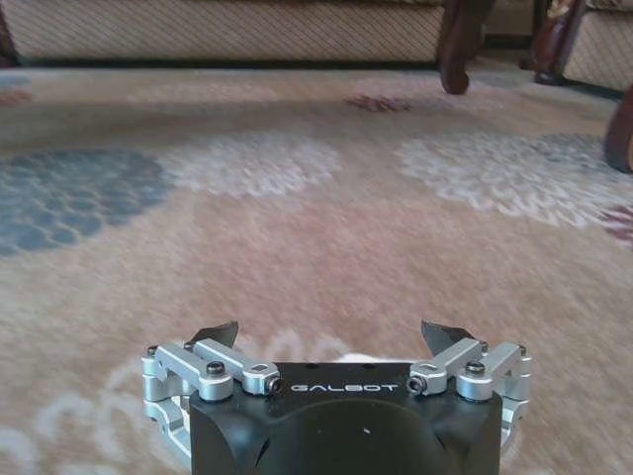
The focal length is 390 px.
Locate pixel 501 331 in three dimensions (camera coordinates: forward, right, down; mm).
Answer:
(367, 181, 87)

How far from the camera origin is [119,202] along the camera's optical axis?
1.858ft

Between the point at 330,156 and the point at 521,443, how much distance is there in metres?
0.577

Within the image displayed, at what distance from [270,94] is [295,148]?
0.518 meters

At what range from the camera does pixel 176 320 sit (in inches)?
14.47

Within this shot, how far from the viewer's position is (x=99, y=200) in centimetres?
57.1

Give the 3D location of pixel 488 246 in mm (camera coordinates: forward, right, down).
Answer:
(494, 226, 9)

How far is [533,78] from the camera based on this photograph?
160.5cm

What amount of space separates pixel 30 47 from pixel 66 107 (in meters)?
0.642

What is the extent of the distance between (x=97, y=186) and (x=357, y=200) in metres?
0.411

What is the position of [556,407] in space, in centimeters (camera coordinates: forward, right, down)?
(30.0, 19.1, 13.1)

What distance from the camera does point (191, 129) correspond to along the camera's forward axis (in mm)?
881

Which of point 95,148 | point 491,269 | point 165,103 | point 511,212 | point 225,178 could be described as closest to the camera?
point 491,269

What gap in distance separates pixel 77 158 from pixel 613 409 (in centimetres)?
82.9

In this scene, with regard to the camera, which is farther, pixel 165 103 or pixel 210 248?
pixel 165 103

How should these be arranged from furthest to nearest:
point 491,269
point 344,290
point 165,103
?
point 165,103 → point 491,269 → point 344,290

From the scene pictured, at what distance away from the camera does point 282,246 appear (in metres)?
0.481

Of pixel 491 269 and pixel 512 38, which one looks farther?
pixel 512 38

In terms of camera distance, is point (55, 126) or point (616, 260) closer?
point (616, 260)

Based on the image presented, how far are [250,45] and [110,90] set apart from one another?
0.587 metres

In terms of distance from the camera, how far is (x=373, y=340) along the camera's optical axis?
13.87 inches

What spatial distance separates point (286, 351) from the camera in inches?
13.36

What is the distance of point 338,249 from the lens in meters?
0.478
